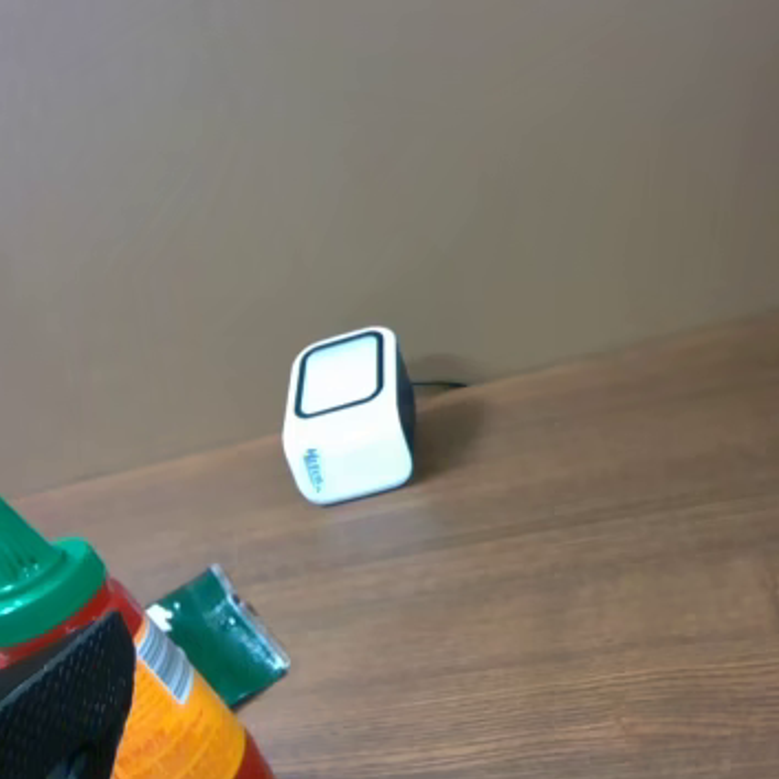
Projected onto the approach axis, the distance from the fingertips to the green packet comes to 10.6 in.
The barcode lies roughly 7.5 in from the fingertips.
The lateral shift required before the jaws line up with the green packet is 6.7 in to the left.
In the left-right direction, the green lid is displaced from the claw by 5.2 in to the left.
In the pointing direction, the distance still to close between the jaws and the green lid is 4.0 in.
